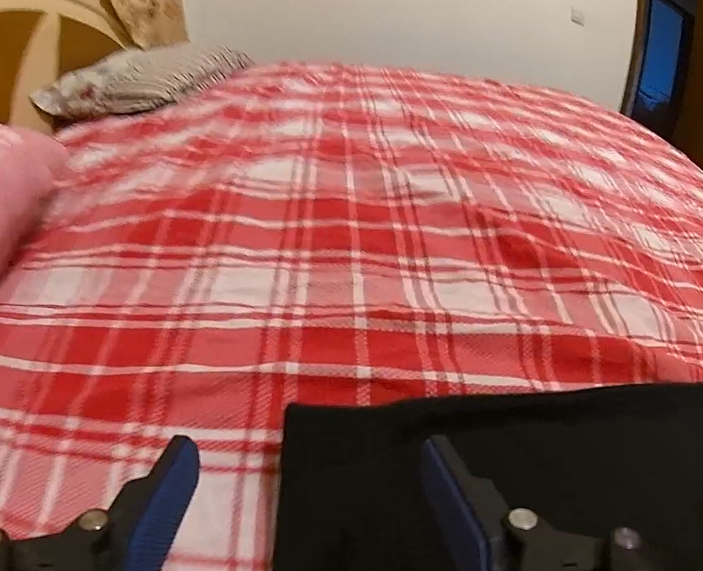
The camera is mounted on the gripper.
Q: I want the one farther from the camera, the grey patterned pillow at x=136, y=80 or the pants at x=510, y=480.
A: The grey patterned pillow.
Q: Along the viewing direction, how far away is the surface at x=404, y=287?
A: Roughly 27 centimeters.
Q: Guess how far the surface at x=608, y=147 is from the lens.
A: Roughly 71 centimeters.
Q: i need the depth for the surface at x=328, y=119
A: Roughly 55 centimeters.
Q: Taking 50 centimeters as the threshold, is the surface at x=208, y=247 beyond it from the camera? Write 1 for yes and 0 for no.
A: 0
